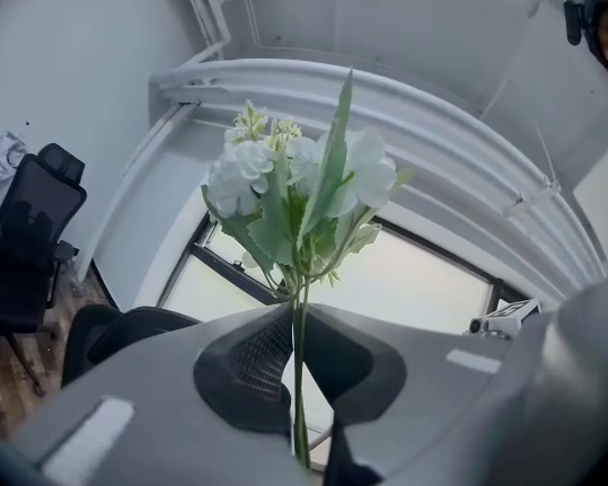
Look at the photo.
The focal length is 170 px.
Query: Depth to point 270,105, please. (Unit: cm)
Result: about 88.4 cm
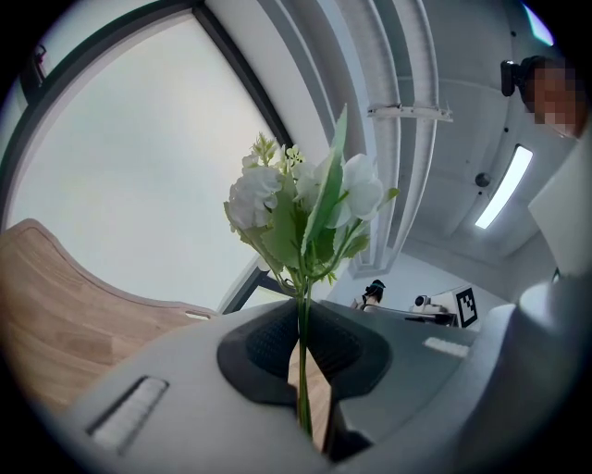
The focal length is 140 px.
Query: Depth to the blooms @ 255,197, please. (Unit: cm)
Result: about 9.5 cm
